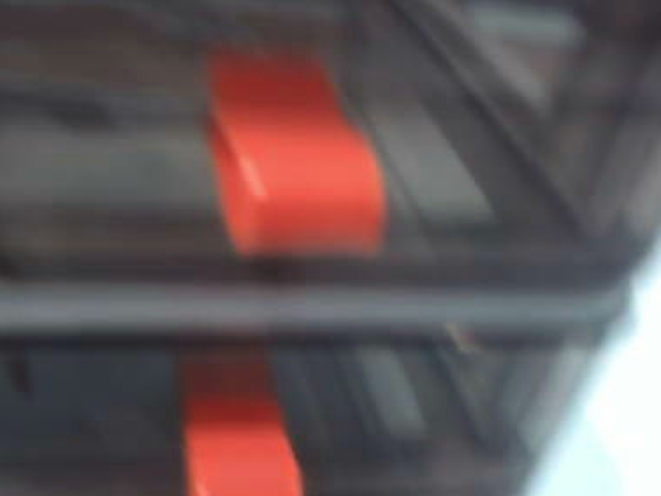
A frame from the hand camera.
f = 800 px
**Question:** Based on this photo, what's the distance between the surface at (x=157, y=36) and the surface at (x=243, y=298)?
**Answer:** 38 mm.

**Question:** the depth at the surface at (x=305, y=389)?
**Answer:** 134 mm.

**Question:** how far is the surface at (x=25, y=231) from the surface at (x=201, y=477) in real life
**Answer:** 43 mm.

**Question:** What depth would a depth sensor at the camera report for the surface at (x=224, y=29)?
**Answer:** 96 mm.

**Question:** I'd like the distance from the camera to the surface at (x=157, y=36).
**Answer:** 95 mm.

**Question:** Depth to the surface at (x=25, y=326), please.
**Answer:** 106 mm.

